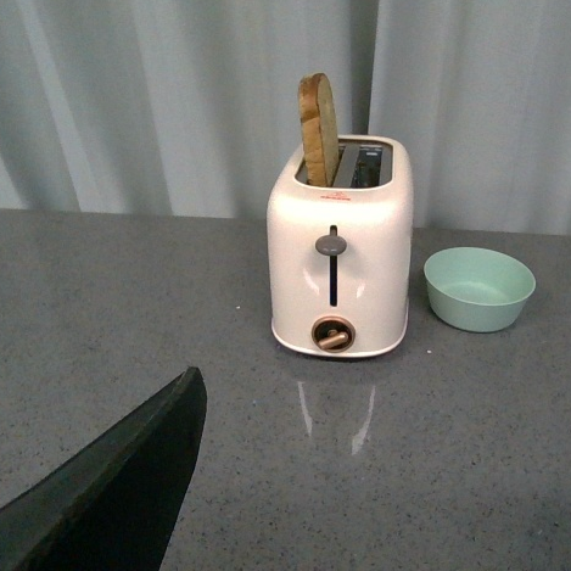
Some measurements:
For the toaster @ 340,239, is its width over 5 cm? -> yes
